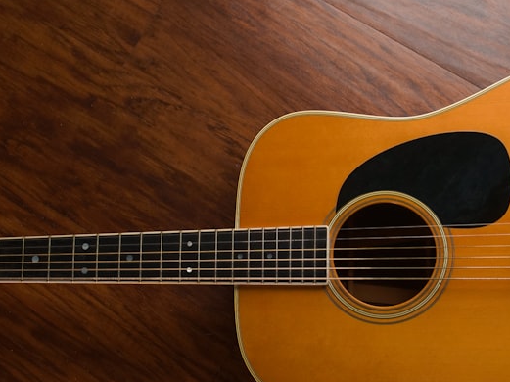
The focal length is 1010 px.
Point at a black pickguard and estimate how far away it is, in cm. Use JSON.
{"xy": [441, 175], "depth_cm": 100.6}
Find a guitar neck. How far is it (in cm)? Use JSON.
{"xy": [128, 259], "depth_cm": 105.2}
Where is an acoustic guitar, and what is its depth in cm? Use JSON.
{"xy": [453, 255], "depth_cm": 99.6}
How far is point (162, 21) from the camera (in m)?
1.211
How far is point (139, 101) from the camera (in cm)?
120.7
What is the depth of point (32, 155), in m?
1.213
